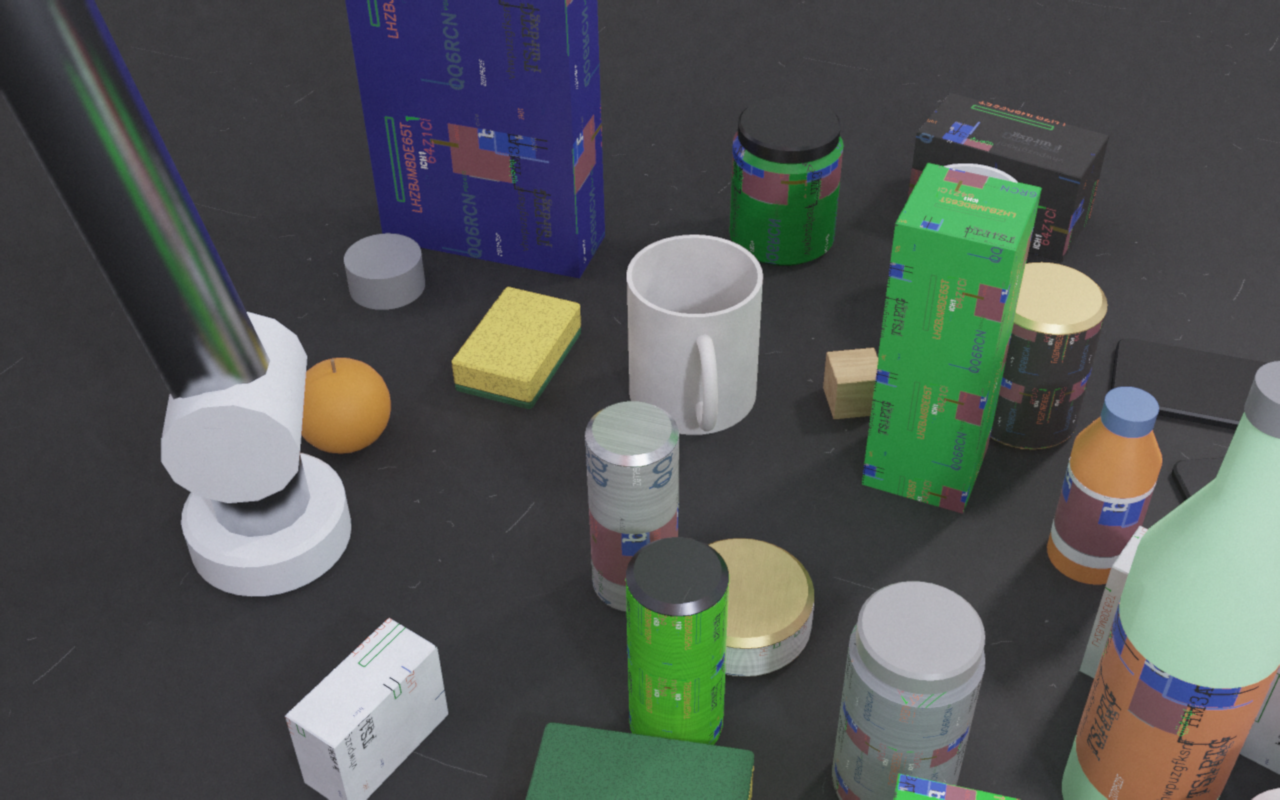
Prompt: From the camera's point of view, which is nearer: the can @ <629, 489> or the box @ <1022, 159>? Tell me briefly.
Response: The can.

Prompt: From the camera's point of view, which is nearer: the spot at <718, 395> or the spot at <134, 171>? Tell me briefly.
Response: The spot at <134, 171>.

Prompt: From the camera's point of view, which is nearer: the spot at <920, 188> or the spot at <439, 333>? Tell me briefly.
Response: The spot at <920, 188>.

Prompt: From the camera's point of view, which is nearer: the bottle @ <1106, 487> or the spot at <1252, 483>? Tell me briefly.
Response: The spot at <1252, 483>.

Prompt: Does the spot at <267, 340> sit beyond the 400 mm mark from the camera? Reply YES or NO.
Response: YES

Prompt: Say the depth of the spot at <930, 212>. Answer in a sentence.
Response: The camera is 832 mm from the spot at <930, 212>.

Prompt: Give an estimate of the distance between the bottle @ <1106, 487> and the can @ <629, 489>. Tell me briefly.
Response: Straight line: 282 mm.

